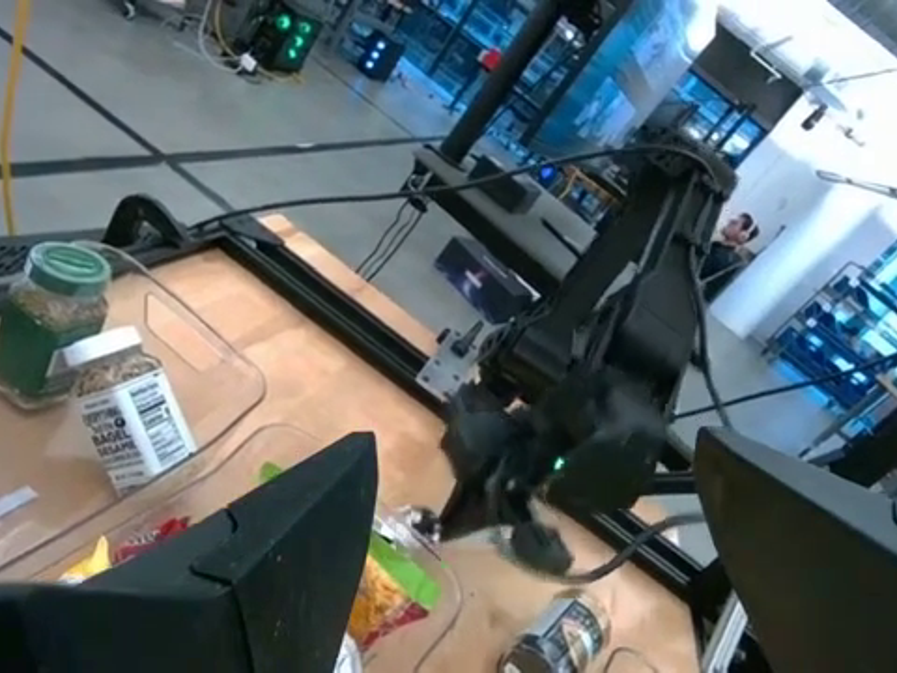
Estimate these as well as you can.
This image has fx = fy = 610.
lateral and vertical fingertip move to the small can seen at 559,645 - 53 millimeters to the right, 322 millimeters down
the spice jar seen at 53,315 lateral side vs the fingertips - Left
the small can seen at 559,645 offset from the jaw tips along pointing direction - 260 millimeters
the spice jar seen at 53,315 forward separation from the gripper tips along the gripper's axis - 255 millimeters
